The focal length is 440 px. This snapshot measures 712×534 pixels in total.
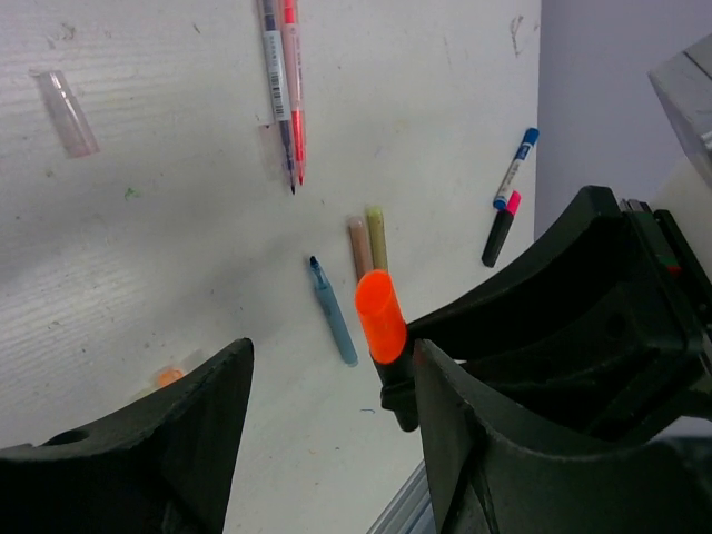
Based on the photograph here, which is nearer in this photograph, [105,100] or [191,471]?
[191,471]

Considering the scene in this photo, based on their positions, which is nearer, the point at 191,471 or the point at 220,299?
the point at 191,471

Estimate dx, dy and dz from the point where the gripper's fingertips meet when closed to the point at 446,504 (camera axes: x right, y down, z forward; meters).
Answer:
(0.027, 0.028, -0.052)

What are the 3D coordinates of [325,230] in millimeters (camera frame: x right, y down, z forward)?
(-27, -28, 312)

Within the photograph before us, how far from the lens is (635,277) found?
0.474 feet

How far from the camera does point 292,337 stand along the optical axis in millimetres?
303

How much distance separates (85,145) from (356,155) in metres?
0.184

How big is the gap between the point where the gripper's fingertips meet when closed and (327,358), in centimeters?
19.6

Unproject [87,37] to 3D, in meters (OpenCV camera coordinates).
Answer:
(-0.116, -0.098, 0.180)

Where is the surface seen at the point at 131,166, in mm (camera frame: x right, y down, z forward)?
(-109, -49, 202)

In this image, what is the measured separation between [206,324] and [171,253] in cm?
4.7

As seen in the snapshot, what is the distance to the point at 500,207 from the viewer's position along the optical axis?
54.1cm

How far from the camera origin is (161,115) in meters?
0.209

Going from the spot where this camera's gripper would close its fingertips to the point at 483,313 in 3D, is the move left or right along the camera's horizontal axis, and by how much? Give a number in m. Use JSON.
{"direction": "right", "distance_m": 0.061}

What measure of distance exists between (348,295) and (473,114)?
0.836ft

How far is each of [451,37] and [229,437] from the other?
406mm

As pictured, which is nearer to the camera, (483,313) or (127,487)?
(127,487)

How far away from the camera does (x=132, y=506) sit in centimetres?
6.3

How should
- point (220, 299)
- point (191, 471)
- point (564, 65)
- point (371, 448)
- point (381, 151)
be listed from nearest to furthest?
1. point (191, 471)
2. point (220, 299)
3. point (381, 151)
4. point (371, 448)
5. point (564, 65)

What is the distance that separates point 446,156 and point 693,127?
0.330 metres

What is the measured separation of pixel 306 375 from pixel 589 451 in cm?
27.5

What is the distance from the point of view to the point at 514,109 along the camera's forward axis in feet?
1.801

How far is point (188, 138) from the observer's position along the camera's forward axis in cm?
22.1

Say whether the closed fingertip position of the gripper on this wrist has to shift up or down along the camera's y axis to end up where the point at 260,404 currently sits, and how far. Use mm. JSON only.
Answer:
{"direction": "down", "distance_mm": 65}

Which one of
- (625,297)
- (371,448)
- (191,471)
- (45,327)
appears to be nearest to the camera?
(191,471)

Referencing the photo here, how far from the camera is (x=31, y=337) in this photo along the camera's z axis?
18.2 centimetres

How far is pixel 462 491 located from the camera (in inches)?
3.28
